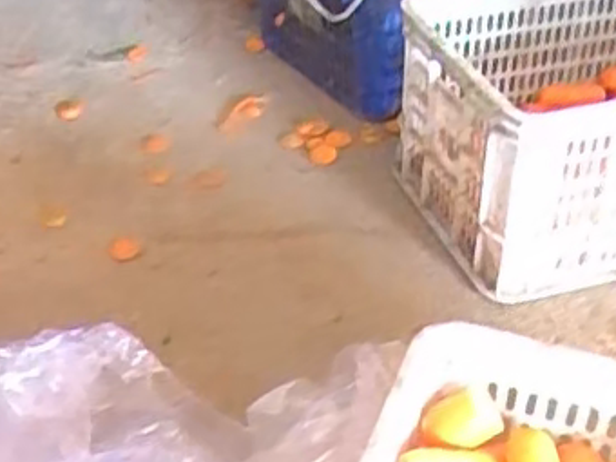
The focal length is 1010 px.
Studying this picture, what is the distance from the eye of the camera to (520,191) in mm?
1217

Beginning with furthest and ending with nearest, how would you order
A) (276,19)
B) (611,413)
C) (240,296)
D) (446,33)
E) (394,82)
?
(276,19) > (394,82) > (446,33) > (240,296) > (611,413)

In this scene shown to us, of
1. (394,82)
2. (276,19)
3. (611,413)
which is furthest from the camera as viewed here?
(276,19)

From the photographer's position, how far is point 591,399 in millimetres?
827

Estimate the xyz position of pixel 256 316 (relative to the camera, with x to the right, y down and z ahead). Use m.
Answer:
(-0.064, 0.104, 1.248)

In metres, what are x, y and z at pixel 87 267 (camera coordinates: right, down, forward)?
(-0.290, 0.048, 1.334)

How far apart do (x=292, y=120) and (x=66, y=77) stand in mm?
454

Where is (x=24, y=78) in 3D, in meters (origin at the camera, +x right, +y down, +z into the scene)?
(-0.506, -0.271, 1.787)

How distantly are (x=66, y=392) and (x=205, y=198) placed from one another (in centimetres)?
64.2

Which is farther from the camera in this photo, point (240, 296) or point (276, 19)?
point (276, 19)

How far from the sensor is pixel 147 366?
0.94 meters

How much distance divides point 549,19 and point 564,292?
1.364ft

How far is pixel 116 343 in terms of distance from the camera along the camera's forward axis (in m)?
0.94

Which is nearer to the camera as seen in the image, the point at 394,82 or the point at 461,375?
the point at 461,375

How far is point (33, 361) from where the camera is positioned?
0.88 m

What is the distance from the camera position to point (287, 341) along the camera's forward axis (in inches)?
49.56

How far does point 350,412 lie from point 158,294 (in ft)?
1.41

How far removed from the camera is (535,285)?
1.31 meters

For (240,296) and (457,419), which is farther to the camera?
(240,296)

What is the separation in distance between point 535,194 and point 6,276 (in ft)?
2.26

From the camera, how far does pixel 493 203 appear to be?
1.25 metres

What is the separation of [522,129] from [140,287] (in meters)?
0.52

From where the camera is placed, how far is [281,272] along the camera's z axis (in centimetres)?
131.5
